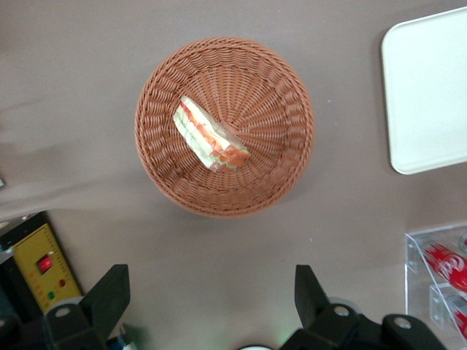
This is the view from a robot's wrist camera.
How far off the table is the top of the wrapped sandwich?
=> 12.1cm
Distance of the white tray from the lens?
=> 48.5cm
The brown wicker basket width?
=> 28.9cm
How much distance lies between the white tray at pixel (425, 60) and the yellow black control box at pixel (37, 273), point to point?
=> 76.4cm
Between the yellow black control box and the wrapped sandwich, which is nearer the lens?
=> The wrapped sandwich
